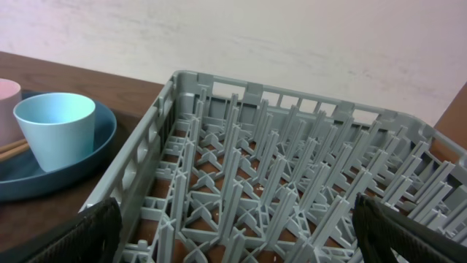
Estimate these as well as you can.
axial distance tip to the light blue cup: 20cm
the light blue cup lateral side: left
